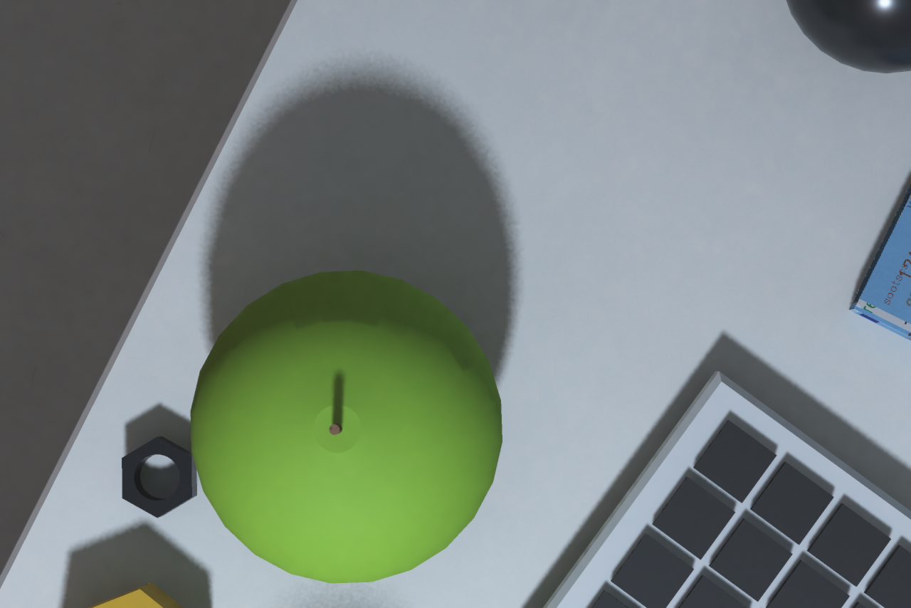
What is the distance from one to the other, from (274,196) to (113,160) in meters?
0.791

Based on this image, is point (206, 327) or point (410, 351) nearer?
point (410, 351)

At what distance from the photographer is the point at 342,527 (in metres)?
0.511

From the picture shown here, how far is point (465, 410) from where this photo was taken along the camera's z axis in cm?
51.8

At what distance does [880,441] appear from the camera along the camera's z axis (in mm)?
578

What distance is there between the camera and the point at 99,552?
22.84 inches

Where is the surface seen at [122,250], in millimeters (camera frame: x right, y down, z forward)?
(-217, -35, 1351)

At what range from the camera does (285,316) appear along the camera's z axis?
0.519 meters

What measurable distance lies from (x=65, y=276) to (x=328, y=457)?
0.875m

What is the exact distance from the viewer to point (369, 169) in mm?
583

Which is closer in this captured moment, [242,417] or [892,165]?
[242,417]

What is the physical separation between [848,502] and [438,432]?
124 mm

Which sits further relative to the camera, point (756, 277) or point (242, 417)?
point (756, 277)

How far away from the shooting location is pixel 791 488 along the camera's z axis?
56.1 centimetres

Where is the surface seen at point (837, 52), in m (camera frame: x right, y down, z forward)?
(0.101, -0.067, 0.550)

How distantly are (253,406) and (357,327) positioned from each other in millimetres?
32

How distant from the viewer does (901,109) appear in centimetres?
58.2

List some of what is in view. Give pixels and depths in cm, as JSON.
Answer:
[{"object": "nut", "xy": [137, 488], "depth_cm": 57.1}]
